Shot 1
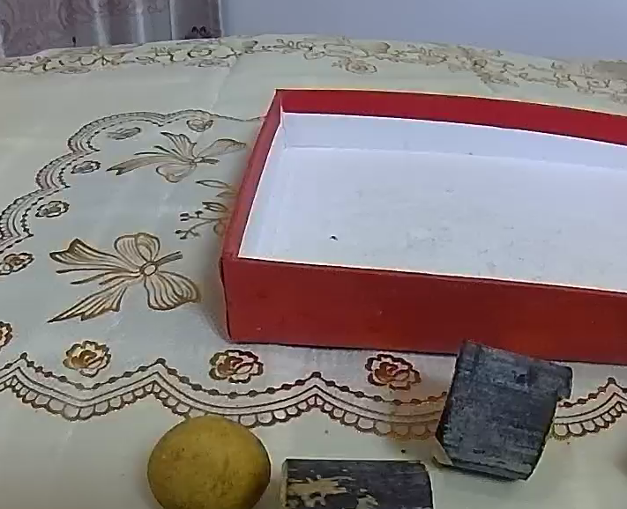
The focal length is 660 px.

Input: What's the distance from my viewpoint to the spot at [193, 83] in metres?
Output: 0.494
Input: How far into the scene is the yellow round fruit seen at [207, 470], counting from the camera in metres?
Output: 0.154
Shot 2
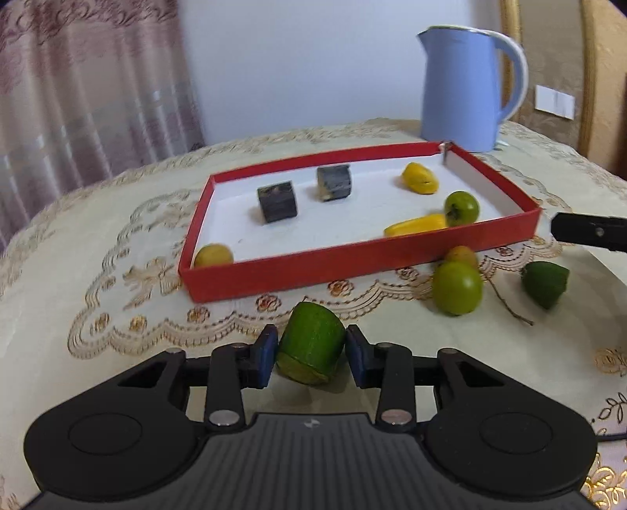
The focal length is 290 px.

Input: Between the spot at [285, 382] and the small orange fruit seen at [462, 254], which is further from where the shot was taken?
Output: small orange fruit seen at [462, 254]
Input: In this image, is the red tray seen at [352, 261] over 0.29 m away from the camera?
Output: Nope.
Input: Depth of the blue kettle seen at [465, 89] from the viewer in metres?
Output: 0.386
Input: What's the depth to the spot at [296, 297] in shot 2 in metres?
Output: 0.209
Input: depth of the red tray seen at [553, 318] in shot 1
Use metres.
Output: 0.212
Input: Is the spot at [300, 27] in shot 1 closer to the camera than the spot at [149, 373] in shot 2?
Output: Nope.
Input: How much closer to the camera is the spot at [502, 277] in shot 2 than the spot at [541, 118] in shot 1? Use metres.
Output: 0.168
